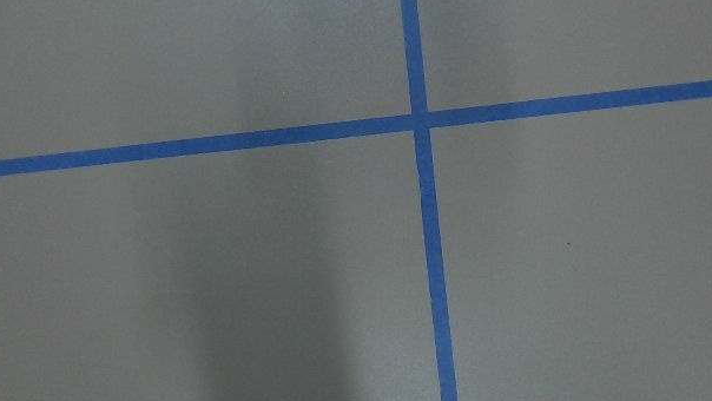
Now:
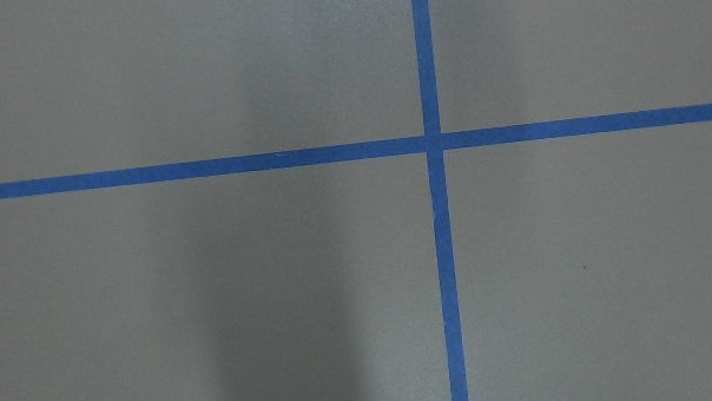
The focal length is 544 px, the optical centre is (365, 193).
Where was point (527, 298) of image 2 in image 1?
[513, 275]
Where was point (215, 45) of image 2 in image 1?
[204, 24]
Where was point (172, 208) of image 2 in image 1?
[161, 186]
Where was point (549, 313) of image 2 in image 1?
[535, 289]
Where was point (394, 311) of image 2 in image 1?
[381, 289]
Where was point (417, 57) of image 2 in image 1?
[405, 36]
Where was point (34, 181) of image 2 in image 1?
[23, 159]
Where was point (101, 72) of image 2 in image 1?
[91, 51]
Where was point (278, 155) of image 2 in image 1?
[267, 133]
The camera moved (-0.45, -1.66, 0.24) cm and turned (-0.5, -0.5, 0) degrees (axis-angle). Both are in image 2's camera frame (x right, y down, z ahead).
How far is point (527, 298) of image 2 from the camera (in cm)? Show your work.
Match in image 1: (513, 275)
Lens distortion: small
Corrected for the turn = (513, 275) rotated by (0.5, 0.5, 0) degrees = (518, 270)
Shift in y = 270 − 298 = -28 px
Pixels from centre = 270 − 193 = 77 px
Depth = (focal length × move down − pixels from centre × move ahead) ÷ shift = (544 × (-1.66) − 77 × 0.24) ÷ (-28) = (-903.04 − 18.48) ÷ (-28) = -921.52 ÷ (-28) = 32.9 cm
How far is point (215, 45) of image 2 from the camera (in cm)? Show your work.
Match in image 1: (204, 24)
Lens distortion: small
Corrected for the turn = (204, 24) rotated by (0.5, 0.5, 0) degrees = (209, 19)
Shift in y = 19 − 45 = -26 px
Pixels from centre = 19 − 193 = -174 px
Depth = (focal length × move down − pixels from centre × move ahead) ÷ shift = (544 × (-1.66) − (-174) × 0.24) ÷ (-26) = (-903.04 − (-41.76)) ÷ (-26) = -861.28 ÷ (-26) = 33.1 cm
